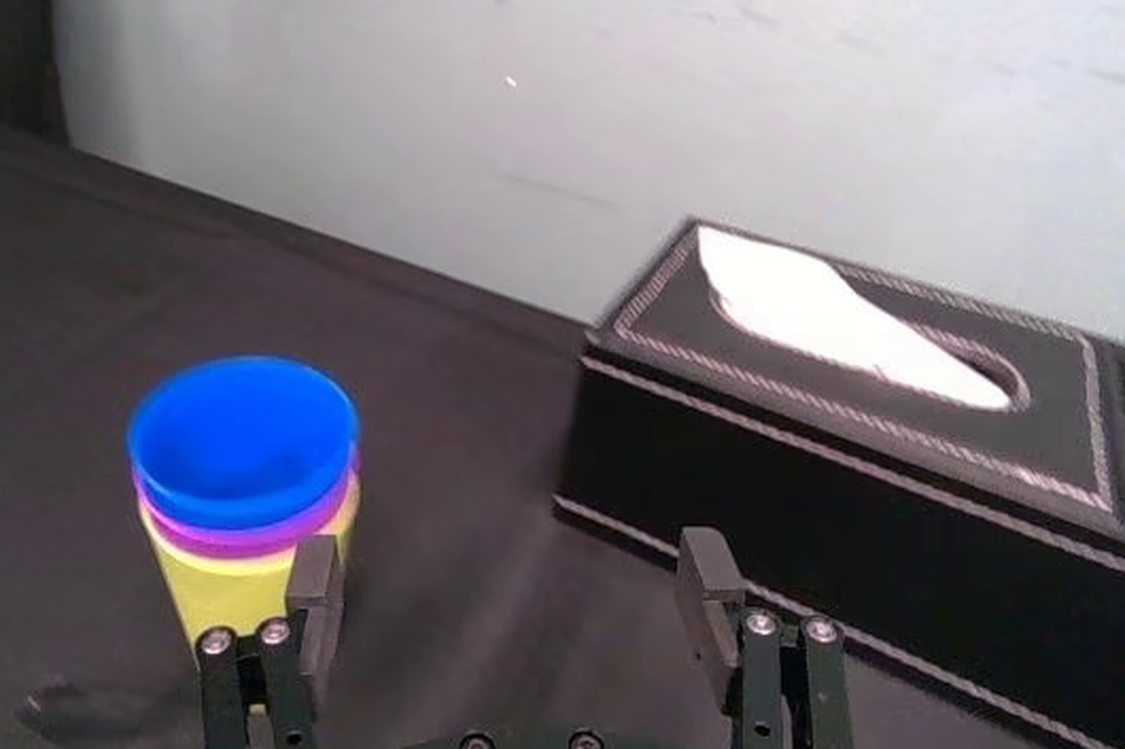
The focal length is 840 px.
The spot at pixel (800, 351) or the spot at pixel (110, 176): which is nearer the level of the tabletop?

The spot at pixel (110, 176)

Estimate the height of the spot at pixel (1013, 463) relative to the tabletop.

Approximately 9.6 cm

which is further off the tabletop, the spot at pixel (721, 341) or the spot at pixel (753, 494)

The spot at pixel (721, 341)

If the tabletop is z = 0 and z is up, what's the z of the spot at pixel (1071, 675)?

Approximately 3.7 cm

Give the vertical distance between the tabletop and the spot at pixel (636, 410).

Approximately 7.3 cm

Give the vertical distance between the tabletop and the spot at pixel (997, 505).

Approximately 9.1 cm

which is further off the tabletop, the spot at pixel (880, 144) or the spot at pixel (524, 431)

The spot at pixel (880, 144)

